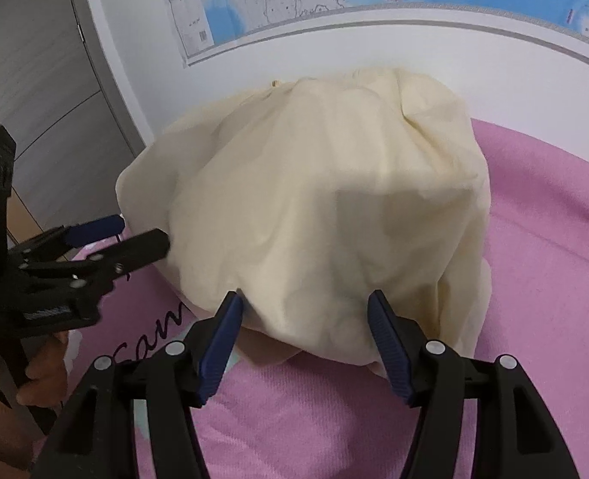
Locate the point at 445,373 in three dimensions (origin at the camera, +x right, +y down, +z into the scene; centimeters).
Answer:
(4.1, 3.7, 5.6)

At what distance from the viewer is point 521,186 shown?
0.158 meters

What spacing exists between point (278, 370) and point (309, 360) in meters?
0.018

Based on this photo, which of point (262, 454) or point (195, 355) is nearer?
point (195, 355)

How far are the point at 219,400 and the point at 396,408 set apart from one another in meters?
0.091

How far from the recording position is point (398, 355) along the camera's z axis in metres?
0.069

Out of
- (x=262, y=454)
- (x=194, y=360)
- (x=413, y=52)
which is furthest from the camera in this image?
(x=413, y=52)

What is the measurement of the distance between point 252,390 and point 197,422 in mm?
38

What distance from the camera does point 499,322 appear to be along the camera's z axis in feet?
0.342

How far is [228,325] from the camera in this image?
9.0 cm

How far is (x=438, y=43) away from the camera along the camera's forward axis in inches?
5.58

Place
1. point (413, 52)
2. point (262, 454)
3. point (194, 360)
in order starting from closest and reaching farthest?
point (194, 360) < point (262, 454) < point (413, 52)

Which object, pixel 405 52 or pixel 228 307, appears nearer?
pixel 228 307

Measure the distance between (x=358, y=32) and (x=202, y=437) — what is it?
0.326 metres

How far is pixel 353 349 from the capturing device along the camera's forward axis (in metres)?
0.101

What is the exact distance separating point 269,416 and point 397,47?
0.282m

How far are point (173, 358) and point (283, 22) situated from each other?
0.322m

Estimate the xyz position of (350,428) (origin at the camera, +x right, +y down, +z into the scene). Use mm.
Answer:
(25, 86, 94)

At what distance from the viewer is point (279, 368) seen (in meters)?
0.127

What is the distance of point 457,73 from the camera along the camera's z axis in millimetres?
149

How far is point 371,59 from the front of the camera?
7.72 inches

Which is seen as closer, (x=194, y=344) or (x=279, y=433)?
(x=194, y=344)

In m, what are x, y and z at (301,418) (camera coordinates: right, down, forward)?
(0.003, 0.085, 0.104)
